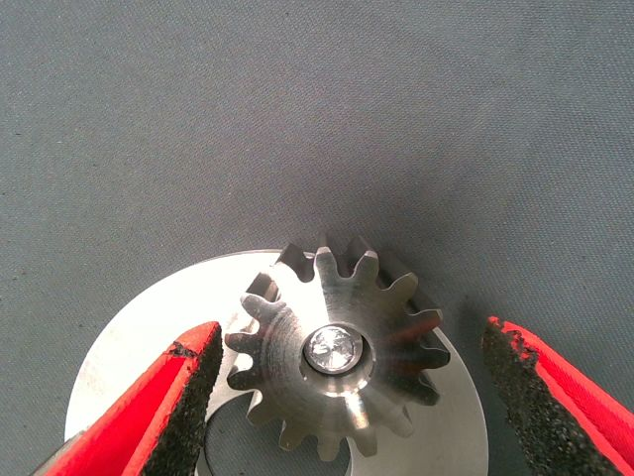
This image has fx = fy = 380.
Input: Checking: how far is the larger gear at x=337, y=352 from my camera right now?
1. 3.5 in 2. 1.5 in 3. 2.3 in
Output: 1
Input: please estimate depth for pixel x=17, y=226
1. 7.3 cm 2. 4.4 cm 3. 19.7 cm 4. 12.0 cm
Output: 4
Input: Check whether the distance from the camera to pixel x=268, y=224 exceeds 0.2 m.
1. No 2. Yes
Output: 1
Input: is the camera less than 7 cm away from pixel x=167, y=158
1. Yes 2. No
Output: 2
